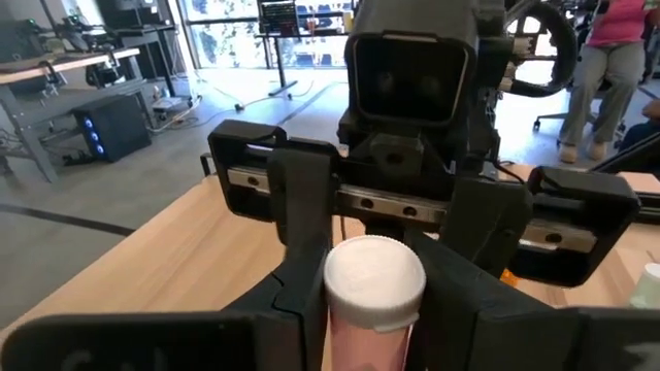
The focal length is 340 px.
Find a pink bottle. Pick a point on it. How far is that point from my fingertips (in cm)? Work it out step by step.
Where the fingertips would meet: at (364, 247), depth ≈ 11.0 cm
Pink bottle: at (374, 277), depth ≈ 8.1 cm
Forward = object depth - fingertip depth = 8.1 - 11.0 = -2.9 cm
Right of the fingertips ≈ 0.0 cm
Down from the fingertips ≈ 0.3 cm
Distance = √(forward² + right² + down²) = √((-2.9)² + 0.0² + 0.3²) = 2.9 cm
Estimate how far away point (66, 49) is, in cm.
301.7
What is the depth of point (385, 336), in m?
0.079
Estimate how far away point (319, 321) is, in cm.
7.5
